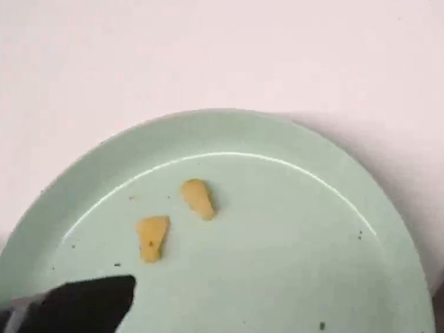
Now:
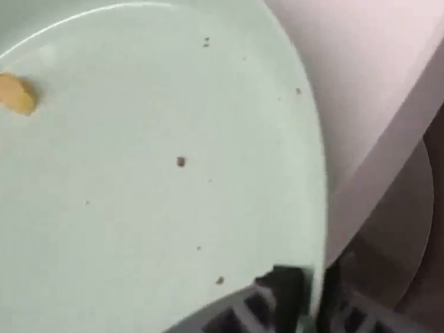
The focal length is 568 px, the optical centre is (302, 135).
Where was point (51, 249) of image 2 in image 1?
[175, 332]
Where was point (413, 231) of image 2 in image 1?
hidden
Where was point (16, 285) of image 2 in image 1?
out of view
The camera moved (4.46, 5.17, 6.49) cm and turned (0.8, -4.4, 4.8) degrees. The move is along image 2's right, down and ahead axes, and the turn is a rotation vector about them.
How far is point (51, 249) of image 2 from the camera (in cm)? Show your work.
Same point in image 1: (175, 332)
Lens distortion: too large to triangulate
Depth by eye ≈ 15.7 cm
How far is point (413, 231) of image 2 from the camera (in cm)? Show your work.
Same point in image 1: hidden, so can't triangulate
Depth by eye ≈ 85.6 cm
